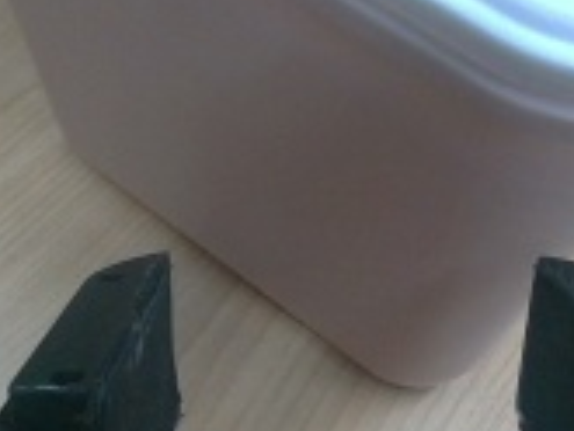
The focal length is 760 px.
Between pixel [453, 130] and pixel [509, 384], the greater distance from the camera belongs to pixel [509, 384].
Pixel [231, 408] and pixel [527, 33] are 13.9 centimetres apart.
The photo places pixel [527, 33] at a depth of 9.2 centimetres.
From the lens, pixel [311, 210] is about 15.5 centimetres away.
Pixel [453, 130] and pixel [147, 366] sit about 5.3 centimetres from each other.
The z-distance from the camera to pixel [231, 408] is 20.2 centimetres.
